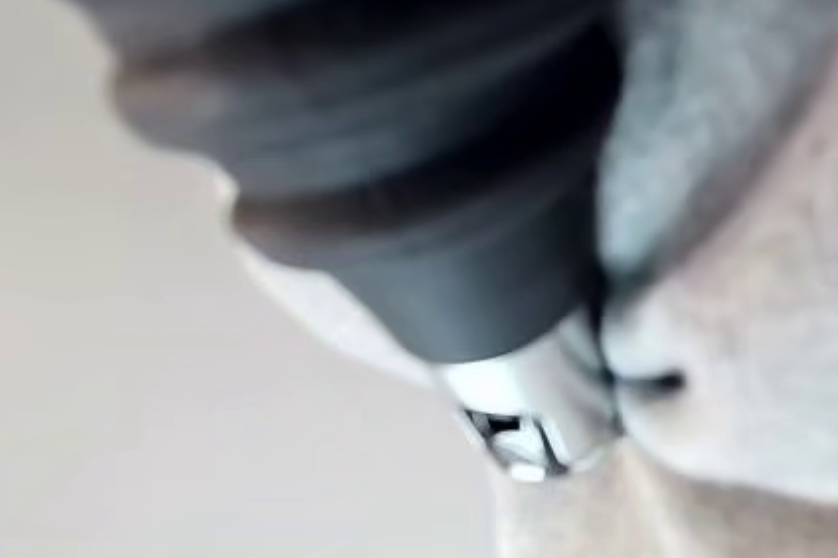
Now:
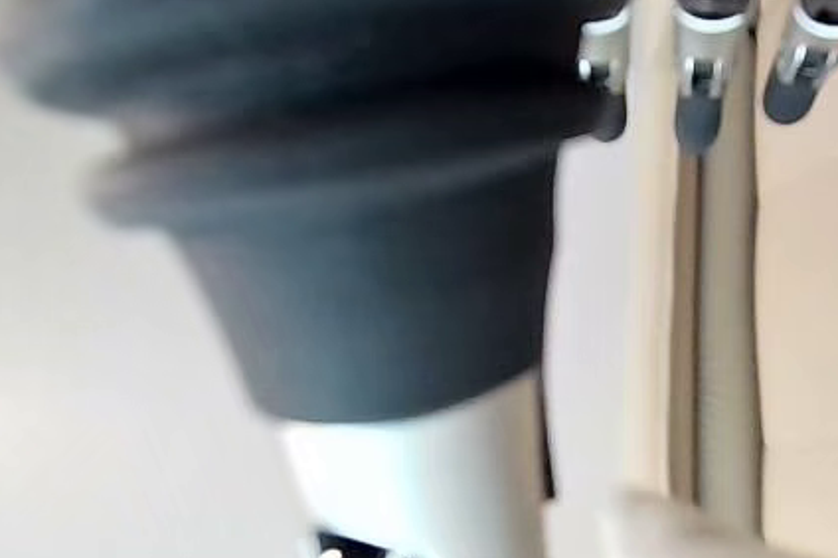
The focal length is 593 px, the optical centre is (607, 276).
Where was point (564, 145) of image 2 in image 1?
moved
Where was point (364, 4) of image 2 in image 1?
on the gripper
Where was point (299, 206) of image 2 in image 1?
moved
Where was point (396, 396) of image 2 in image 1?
on the gripper
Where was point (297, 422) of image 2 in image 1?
on the gripper
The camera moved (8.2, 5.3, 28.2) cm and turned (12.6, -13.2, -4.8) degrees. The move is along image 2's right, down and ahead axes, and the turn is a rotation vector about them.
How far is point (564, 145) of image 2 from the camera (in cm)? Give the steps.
Match in image 1: it moved, so can't triangulate
Depth ≈ 5.2 cm
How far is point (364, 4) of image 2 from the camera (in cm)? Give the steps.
Match in image 1: it moves with the camera, so can't triangulate
Depth ≈ 3.9 cm
